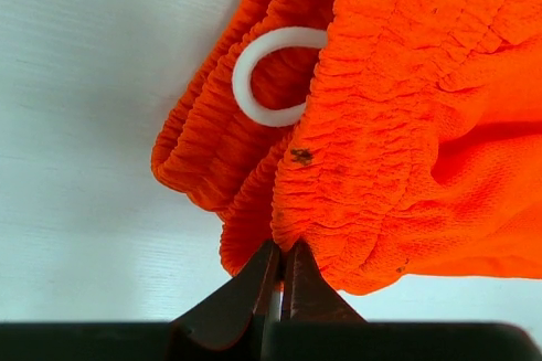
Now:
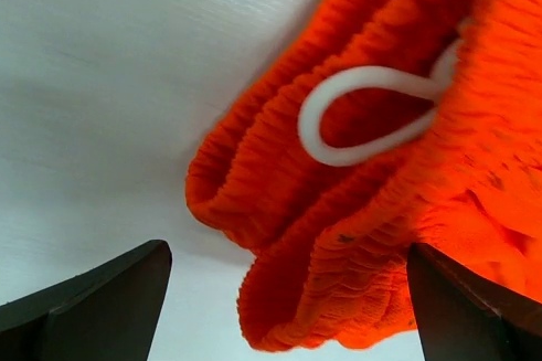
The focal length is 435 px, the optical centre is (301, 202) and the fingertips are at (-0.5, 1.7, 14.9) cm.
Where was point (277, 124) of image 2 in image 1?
[220, 91]
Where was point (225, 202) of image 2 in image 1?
[177, 162]
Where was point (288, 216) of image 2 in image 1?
[242, 177]
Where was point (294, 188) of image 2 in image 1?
[244, 152]
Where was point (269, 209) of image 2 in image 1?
[223, 171]
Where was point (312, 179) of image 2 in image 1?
[260, 143]
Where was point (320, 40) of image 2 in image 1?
[249, 17]
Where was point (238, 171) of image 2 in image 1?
[188, 134]
